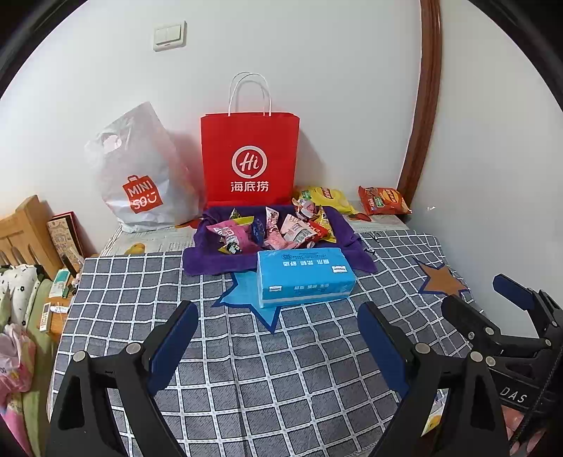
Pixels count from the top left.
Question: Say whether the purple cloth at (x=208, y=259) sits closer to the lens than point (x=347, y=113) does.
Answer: Yes.

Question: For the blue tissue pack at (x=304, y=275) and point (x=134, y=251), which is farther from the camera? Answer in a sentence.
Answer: From the camera's viewpoint, the farther of the blue tissue pack at (x=304, y=275) and point (x=134, y=251) is point (x=134, y=251).

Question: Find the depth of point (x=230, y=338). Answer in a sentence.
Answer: The z-distance from the camera to point (x=230, y=338) is 29.2 cm.

